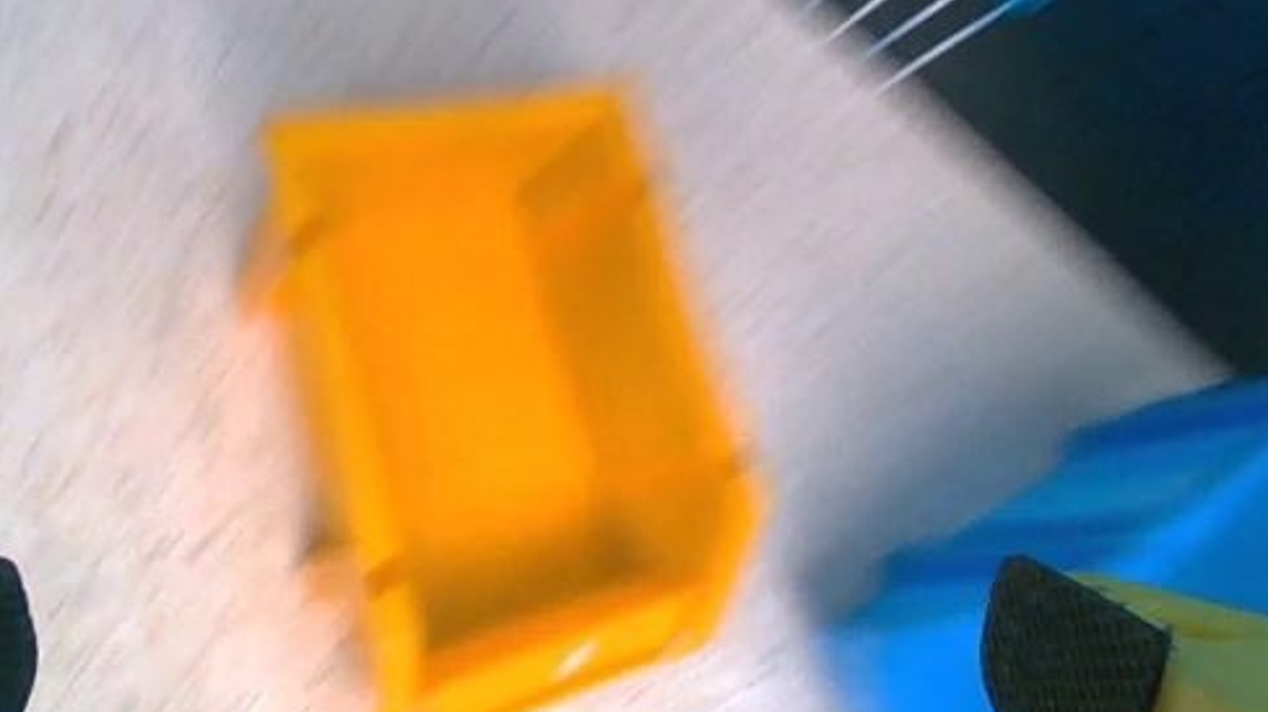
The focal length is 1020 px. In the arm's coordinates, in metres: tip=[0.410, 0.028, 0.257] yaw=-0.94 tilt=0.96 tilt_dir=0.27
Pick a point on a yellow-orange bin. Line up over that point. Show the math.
Yellow-orange bin: pixel (497, 406)
Where the gripper would land: (144, 648)
Offset right in the picture ≈ 0.107 m
Offset up in the picture ≈ 0.082 m
Picture right, in the arm's axes = (cos(yaw), sin(yaw)) = (cos(-0.94), sin(-0.94)) = (0.590, -0.808)
Picture up, in the arm's axes = (-sin(yaw), cos(yaw)) = (0.808, 0.590)
Move = offset right · picture right + offset up · picture up = 0.107 · (0.590, -0.808) + 0.082 · (0.808, 0.590) = (0.129, -0.038) m
Goal = tip + move = (0.410, 0.028) + (0.129, -0.038) = (0.539, -0.010) m
Length of the move = √(0.129² + (-0.038)²) = 0.134 m
Lined up before the move (within 0.02 m)? 0.134 ≥ 0.02, so no
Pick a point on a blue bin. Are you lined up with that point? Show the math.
Blue bin: pixel (1121, 510)
Where the gripper would land: (144, 648)
Offset right in the picture ≈ 0.308 m
Offset up in the picture ≈ 0.049 m
Picture right, in the arm's axes = (cos(yaw), sin(yaw)) = (cos(-0.94), sin(-0.94)) = (0.590, -0.808)
Picture up, in the arm's axes = (-sin(yaw), cos(yaw)) = (0.808, 0.590)
Move = offset right · picture right + offset up · picture up = 0.308 · (0.590, -0.808) + 0.049 · (0.808, 0.590) = (0.221, -0.220) m
Goal = tip + move = (0.410, 0.028) + (0.221, -0.220) = (0.631, -0.192) m
Length of the move = √(0.221² + (-0.220)²) = 0.312 m
Lined up (within 0.02 m)? 0.312 ≥ 0.02, so no
